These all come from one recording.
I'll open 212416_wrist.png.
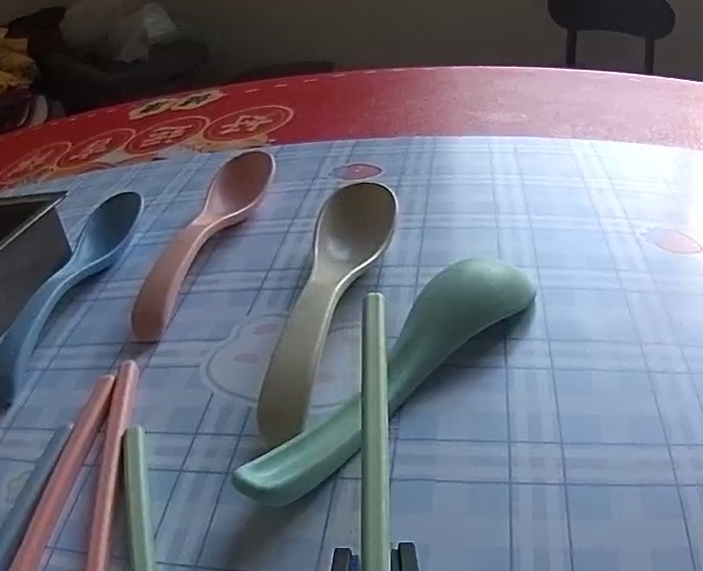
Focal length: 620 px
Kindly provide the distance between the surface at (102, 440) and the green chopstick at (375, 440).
11.1cm
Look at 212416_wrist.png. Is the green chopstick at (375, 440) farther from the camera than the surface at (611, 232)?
No
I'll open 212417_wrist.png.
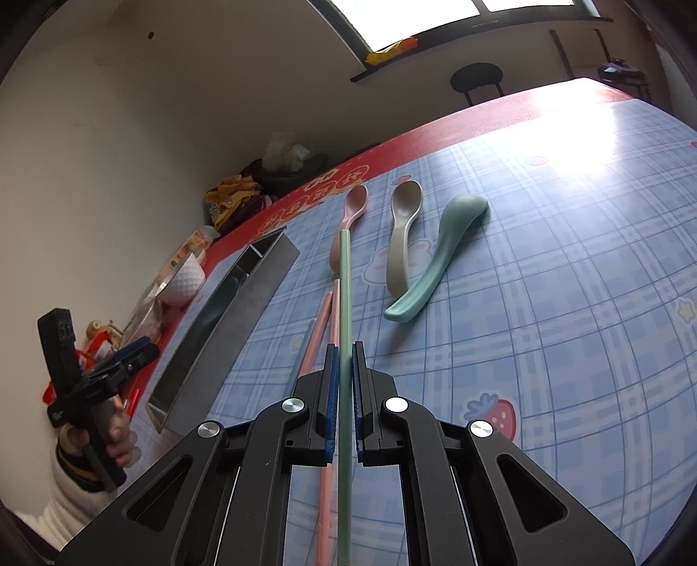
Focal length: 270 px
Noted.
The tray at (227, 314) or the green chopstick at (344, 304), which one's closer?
The green chopstick
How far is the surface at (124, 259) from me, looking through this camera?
73.2cm
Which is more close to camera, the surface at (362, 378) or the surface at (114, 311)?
The surface at (362, 378)
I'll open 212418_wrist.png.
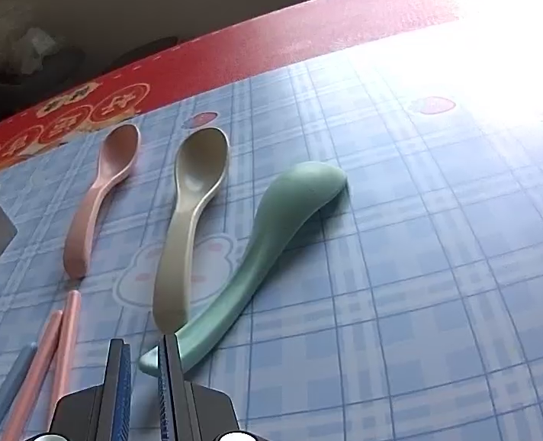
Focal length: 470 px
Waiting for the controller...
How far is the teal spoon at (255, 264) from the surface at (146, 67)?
42.4cm
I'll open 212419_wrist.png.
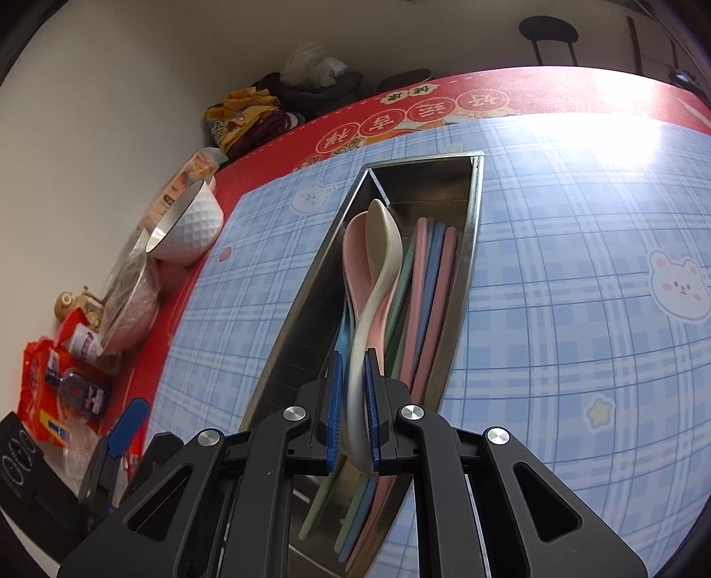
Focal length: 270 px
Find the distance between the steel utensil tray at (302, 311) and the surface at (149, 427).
28.3cm
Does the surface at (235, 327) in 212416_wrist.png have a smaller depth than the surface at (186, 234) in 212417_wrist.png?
Yes
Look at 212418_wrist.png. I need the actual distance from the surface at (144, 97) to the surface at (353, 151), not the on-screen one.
27.9cm
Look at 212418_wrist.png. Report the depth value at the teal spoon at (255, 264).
20.9cm
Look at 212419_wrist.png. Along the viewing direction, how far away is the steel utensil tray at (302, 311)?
15.7cm
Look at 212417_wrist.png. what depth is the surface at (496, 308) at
14.0cm
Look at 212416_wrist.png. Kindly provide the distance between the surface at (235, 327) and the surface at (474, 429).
10.9cm
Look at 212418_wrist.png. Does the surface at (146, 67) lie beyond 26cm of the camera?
Yes
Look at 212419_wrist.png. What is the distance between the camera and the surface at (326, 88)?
75.5cm
